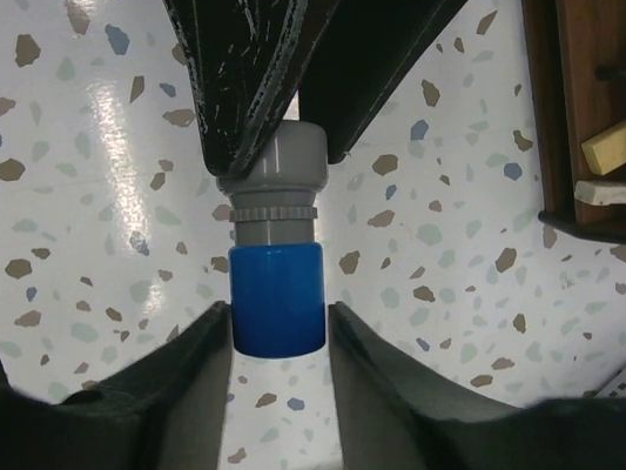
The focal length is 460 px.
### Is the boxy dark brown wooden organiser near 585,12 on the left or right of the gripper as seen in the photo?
right

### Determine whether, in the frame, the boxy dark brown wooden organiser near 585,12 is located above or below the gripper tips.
above

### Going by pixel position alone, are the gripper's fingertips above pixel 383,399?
yes

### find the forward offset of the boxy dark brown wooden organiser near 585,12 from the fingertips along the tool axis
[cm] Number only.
20.0

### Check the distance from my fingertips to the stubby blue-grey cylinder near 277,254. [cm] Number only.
3.3

